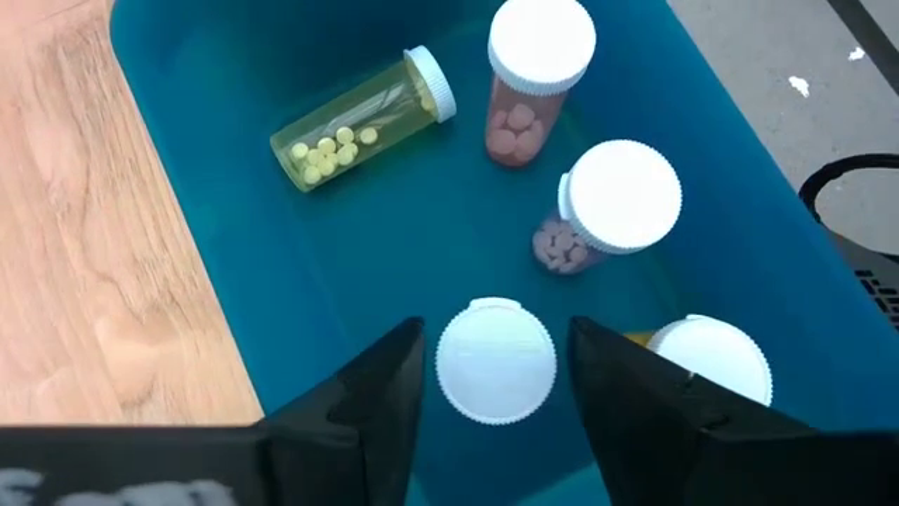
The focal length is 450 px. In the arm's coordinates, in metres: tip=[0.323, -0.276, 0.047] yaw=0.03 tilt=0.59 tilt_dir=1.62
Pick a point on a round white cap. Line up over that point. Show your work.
Round white cap: pixel (495, 349)
Where the gripper would land: (494, 332)
Gap right in the picture ~ -0.001 m
Gap up in the picture ~ -0.005 m
Picture right, in the arm's axes = (cos(yaw), sin(yaw)) = (cos(0.03), sin(0.03)) = (1.000, 0.030)
Picture up, in the arm's axes = (-sin(yaw), cos(yaw)) = (-0.030, 1.000)
Move = gap right * picture right + gap up * picture up = -0.001 * (1.000, 0.030) + (-0.005) * (-0.030, 1.000) = (-0.001, -0.005) m
New position = tip + move = (0.323, -0.276) + (-0.001, -0.005) = (0.322, -0.281) m
Length of the move = sqrt((-0.001)**2 + (-0.005)**2) = 0.005 m
Lined up before moving (within 0.02 m)? 0.005 < 0.02, so yes
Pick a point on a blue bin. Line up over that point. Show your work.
Blue bin: pixel (370, 252)
Where the gripper would land: (494, 332)
Gap right in the picture ~ -0.041 m
Gap up in the picture ~ 0.031 m
Picture right, in the arm's axes = (cos(yaw), sin(yaw)) = (cos(0.03), sin(0.03)) = (1.000, 0.030)
Picture up, in the arm's axes = (-sin(yaw), cos(yaw)) = (-0.030, 1.000)
Move = gap right * picture right + gap up * picture up = -0.041 * (1.000, 0.030) + 0.031 * (-0.030, 1.000) = (-0.042, 0.030) m
New position = tip + move = (0.323, -0.276) + (-0.042, 0.030) = (0.281, -0.246) m
Length of the move = sqrt((-0.042)**2 + 0.030**2) = 0.052 m
Lined up before moving (within 0.02 m)? 0.052 >= 0.02, so no
